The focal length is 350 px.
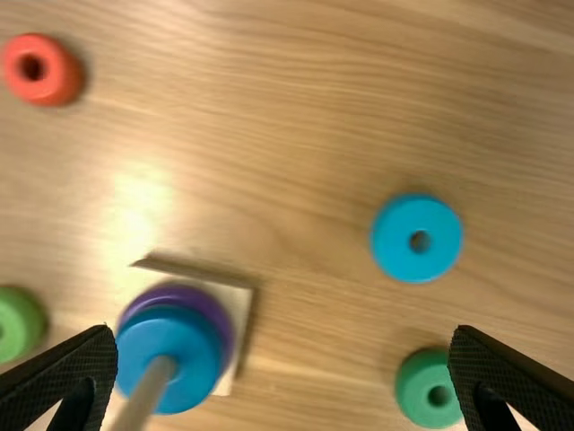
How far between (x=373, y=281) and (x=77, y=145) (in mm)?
231

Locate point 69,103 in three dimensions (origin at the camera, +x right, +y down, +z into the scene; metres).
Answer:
(-0.143, -0.077, 0.233)

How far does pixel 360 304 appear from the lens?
260mm

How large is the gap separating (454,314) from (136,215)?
24.6 centimetres

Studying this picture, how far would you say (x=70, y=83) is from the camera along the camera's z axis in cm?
21.9

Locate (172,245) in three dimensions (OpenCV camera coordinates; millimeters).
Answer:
(-78, 21, 251)

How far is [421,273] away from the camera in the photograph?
23.6 centimetres

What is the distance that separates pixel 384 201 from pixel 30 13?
26.5 cm

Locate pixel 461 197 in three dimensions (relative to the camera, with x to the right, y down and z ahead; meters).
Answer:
(0.129, -0.014, 0.248)

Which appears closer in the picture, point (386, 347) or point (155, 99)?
point (155, 99)

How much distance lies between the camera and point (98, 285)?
0.837 ft

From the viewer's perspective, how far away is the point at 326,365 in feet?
0.879

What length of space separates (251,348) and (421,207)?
0.160m

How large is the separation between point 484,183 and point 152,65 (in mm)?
244

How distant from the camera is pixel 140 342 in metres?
0.199

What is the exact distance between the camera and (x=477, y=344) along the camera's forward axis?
3.19 inches

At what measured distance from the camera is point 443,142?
0.241 metres

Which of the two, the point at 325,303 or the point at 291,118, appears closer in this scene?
the point at 291,118

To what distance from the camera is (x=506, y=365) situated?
70 millimetres

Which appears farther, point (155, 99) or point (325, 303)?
point (325, 303)

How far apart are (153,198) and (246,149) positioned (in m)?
0.074
